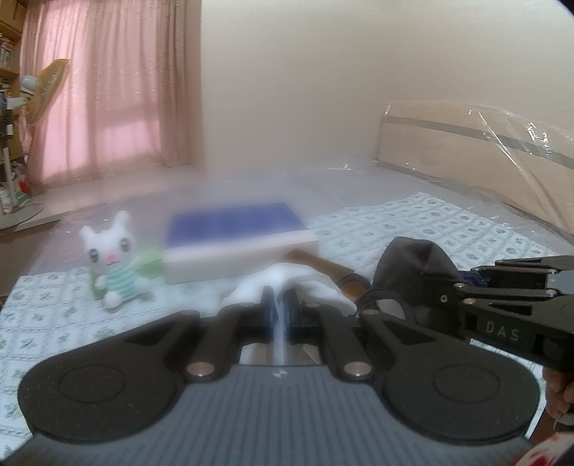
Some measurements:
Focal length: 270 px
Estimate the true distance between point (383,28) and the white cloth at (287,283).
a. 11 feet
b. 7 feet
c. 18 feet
b.
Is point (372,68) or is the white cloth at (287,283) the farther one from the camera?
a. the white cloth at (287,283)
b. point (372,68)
b.
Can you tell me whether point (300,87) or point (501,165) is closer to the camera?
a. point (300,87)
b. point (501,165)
b.
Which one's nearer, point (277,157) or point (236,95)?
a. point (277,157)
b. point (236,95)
b.
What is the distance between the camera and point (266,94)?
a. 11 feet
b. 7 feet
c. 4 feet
c.
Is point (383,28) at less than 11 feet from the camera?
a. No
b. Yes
b.
